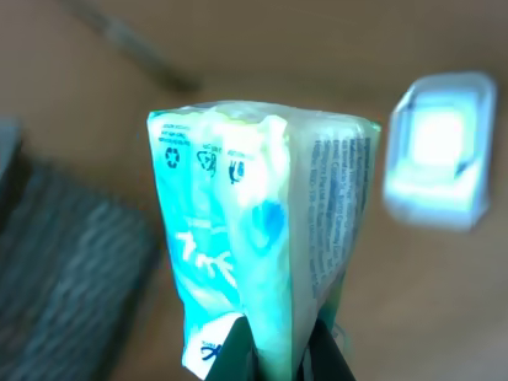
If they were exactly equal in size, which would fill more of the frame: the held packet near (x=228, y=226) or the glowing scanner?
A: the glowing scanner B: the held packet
B
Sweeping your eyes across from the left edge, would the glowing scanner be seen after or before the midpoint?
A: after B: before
A
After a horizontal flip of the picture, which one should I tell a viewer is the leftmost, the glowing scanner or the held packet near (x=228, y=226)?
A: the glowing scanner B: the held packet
A
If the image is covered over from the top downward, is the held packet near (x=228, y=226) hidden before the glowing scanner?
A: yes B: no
B
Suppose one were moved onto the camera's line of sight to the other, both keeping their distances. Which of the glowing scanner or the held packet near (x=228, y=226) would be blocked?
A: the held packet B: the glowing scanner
B
